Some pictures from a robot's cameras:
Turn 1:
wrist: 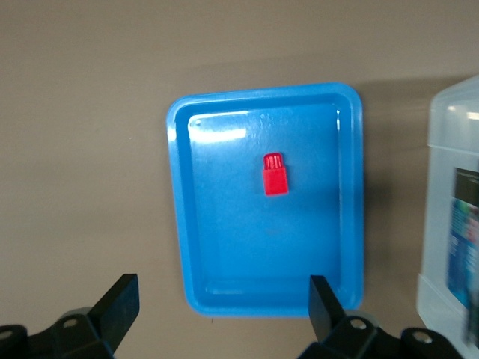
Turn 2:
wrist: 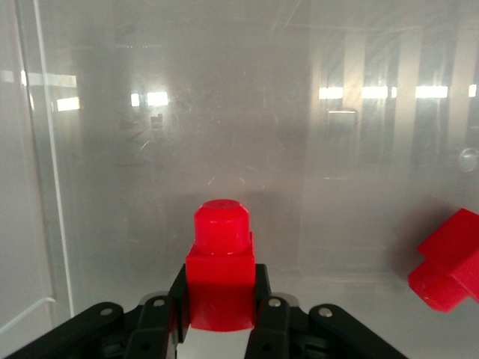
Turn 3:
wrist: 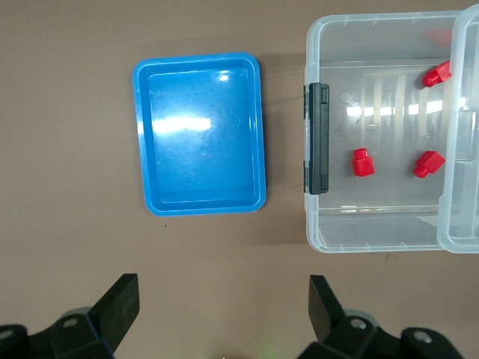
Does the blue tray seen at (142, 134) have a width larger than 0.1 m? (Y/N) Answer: Y
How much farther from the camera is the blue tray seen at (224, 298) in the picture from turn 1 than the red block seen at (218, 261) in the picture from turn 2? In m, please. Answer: 0.323 m
